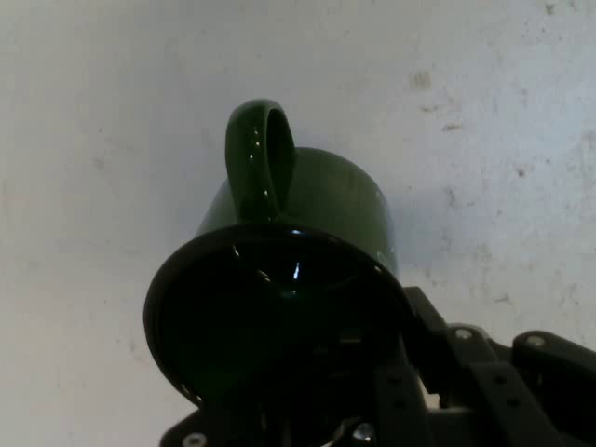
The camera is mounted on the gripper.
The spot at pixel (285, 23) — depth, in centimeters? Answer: Maybe 28.2 centimeters.
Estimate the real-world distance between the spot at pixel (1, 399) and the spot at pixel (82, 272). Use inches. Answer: About 3.7 inches.
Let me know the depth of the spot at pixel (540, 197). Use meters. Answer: About 0.250 meters from the camera.
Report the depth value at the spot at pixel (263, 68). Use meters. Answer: 0.279 meters or so.
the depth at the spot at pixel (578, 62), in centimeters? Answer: About 24.7 centimeters from the camera.
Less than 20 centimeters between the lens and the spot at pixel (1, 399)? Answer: no
